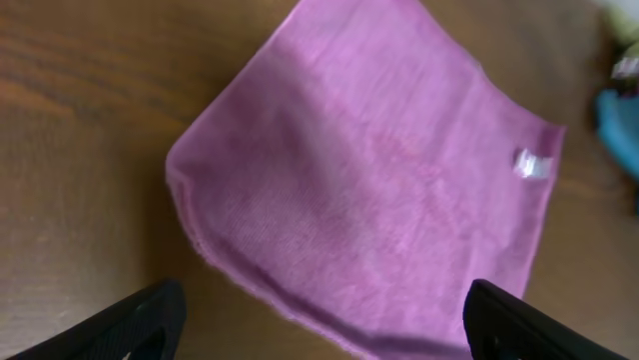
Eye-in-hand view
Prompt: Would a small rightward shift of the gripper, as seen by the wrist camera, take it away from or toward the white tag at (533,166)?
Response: toward

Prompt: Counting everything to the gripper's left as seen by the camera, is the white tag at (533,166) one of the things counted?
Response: no

